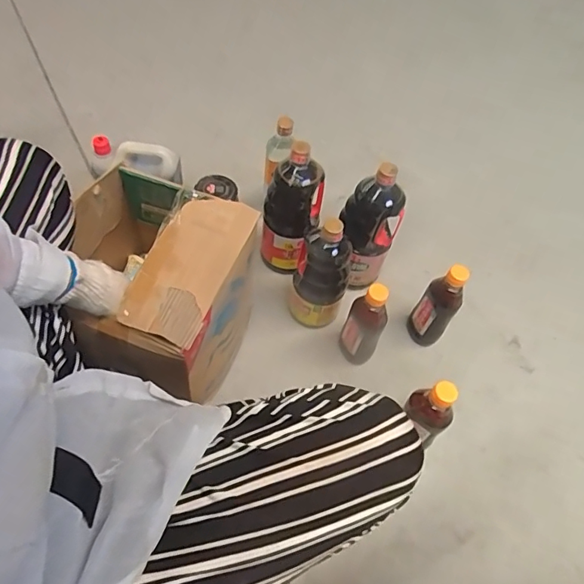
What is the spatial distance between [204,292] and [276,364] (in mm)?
370

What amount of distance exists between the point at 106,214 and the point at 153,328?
10.84 inches

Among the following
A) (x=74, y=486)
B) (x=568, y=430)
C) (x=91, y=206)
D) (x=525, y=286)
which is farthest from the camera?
(x=525, y=286)

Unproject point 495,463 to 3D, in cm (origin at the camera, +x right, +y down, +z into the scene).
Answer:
(35.3, 29.6, 82.0)

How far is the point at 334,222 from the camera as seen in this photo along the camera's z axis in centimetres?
75.1

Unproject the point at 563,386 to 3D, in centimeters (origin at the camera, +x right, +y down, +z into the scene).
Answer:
(52.8, 18.4, 91.8)

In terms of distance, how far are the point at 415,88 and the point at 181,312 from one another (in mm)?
1345

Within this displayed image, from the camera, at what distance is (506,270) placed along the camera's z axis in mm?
1048

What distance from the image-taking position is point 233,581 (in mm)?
392

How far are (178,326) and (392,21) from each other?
1.428 metres

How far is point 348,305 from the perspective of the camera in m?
1.002

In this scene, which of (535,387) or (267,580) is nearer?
(267,580)

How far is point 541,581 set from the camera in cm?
73.3

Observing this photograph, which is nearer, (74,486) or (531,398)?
(74,486)

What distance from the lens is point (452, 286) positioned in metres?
0.806

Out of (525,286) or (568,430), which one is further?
(525,286)

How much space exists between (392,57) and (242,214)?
117.7cm

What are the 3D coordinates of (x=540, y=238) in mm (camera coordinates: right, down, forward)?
(576, -124, 1096)

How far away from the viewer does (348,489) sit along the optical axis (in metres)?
0.406

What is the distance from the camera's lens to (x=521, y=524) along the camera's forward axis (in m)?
0.766

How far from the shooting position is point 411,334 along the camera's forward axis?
3.064 feet

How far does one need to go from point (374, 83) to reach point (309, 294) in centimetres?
107.8

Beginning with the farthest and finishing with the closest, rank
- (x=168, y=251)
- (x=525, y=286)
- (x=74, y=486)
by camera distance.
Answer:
(x=525, y=286)
(x=168, y=251)
(x=74, y=486)
